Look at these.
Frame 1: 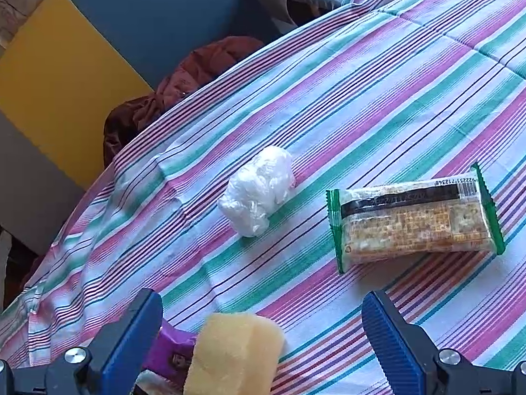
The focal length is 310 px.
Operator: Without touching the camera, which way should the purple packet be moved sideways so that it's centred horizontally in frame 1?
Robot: Right.
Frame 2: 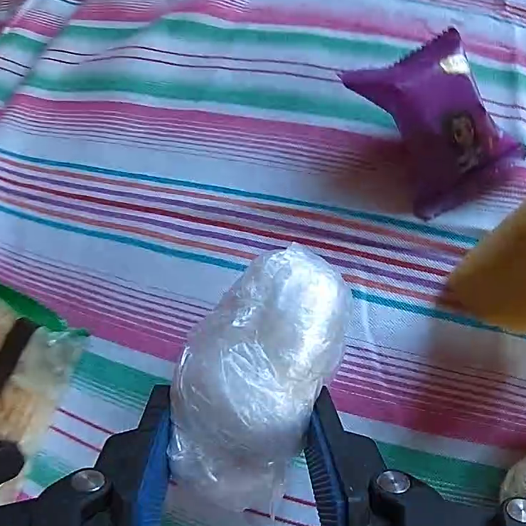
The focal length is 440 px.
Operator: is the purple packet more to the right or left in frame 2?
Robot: Right.
